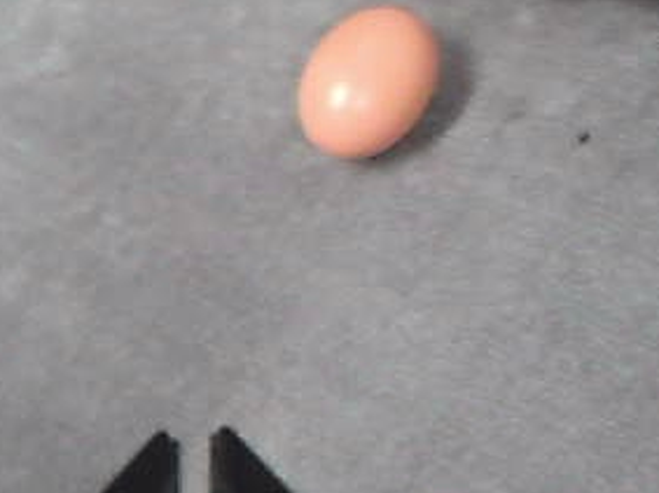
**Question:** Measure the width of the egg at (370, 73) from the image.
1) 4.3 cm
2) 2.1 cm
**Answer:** 1)

